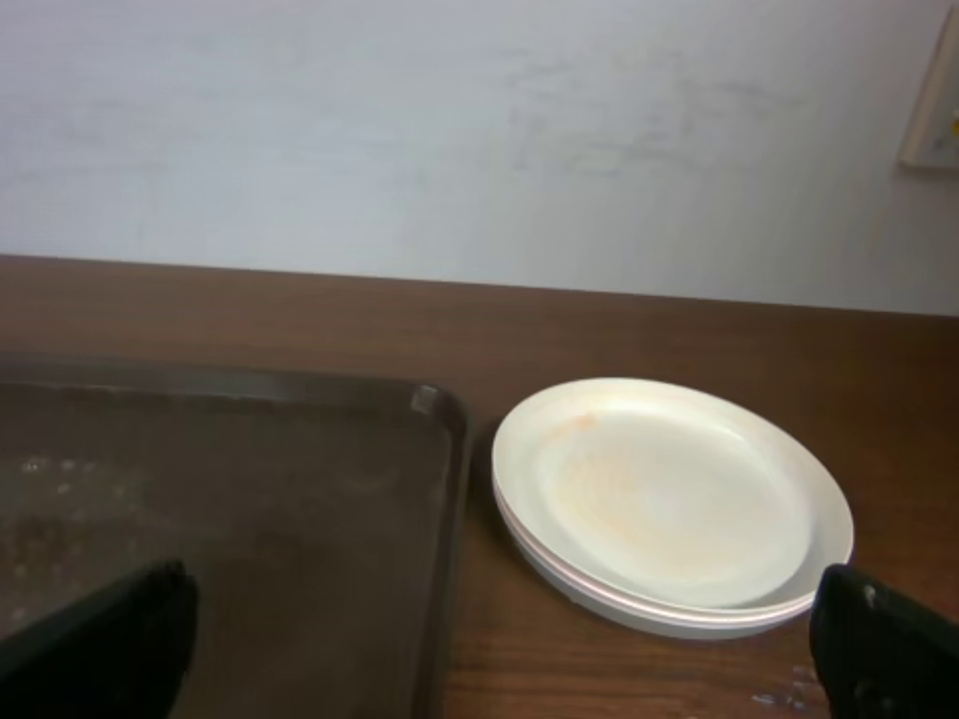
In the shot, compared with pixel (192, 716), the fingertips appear higher.
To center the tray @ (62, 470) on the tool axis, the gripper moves 245 millimeters to the left and 135 millimeters down.
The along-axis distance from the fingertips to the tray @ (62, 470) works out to 226 millimeters.
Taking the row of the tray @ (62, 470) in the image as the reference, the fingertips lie below it.
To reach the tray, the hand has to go left.
